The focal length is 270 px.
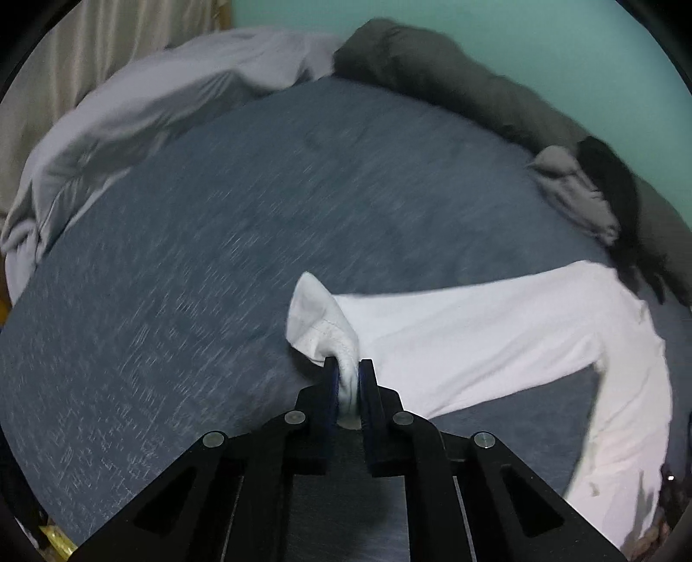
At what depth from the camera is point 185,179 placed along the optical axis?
272mm

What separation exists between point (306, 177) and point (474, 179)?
0.286 meters

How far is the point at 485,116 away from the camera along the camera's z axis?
0.529 metres

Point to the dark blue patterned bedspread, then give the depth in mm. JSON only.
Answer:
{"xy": [216, 268], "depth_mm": 216}

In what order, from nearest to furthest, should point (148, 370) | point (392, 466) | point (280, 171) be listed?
point (392, 466) → point (148, 370) → point (280, 171)

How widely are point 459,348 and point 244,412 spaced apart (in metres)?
0.170

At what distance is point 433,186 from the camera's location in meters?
0.345

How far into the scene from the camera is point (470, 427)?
0.178 meters

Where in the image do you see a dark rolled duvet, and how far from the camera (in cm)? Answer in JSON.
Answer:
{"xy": [454, 82], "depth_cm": 49.5}

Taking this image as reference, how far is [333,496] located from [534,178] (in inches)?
26.23

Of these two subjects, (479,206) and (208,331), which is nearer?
(208,331)

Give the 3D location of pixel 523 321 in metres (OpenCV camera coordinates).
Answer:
(0.176, 0.026, 0.224)

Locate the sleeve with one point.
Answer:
(322, 328)

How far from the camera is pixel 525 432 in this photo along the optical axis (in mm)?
183

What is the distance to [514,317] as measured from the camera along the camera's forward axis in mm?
224

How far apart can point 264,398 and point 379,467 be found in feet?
0.412

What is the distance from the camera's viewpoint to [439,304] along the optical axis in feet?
0.720

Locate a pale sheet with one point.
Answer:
(143, 108)

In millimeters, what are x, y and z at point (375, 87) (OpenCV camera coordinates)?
(80, -569, 561)

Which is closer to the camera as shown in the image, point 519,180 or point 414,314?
point 414,314

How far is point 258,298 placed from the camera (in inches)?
8.23
